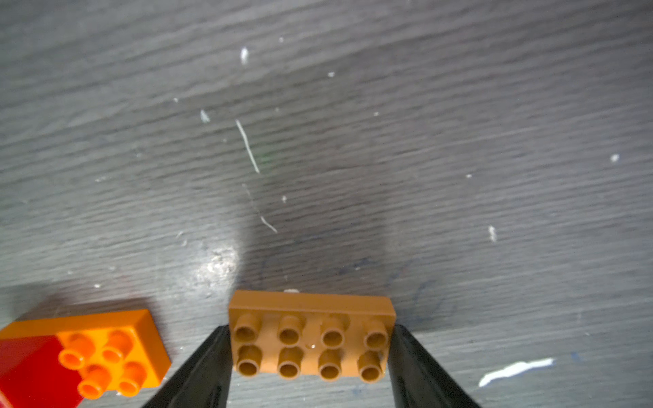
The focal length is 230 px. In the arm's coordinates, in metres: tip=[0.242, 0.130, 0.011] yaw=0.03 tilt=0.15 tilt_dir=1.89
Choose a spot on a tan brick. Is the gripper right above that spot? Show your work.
Tan brick: at (310, 332)
Spot straight below the gripper: (318, 335)
Gap right in the image ~ -0.003 m
Gap up in the image ~ 0.007 m
Image right, in the arm's axes = (cos(yaw), sin(yaw)) = (cos(0.03), sin(0.03)) = (1.000, 0.030)
Image up, in the arm's axes = (-sin(yaw), cos(yaw)) = (-0.030, 1.000)
Move = gap right * image right + gap up * image up = -0.003 * (1.000, 0.030) + 0.007 * (-0.030, 1.000) = (-0.003, 0.007) m
Target = tip + move = (0.242, 0.130) + (-0.003, 0.007) = (0.239, 0.137) m
Length of the move = sqrt((-0.003)**2 + 0.007**2) = 0.008 m
Lined up (within 0.02 m)? 0.008 < 0.02, so yes
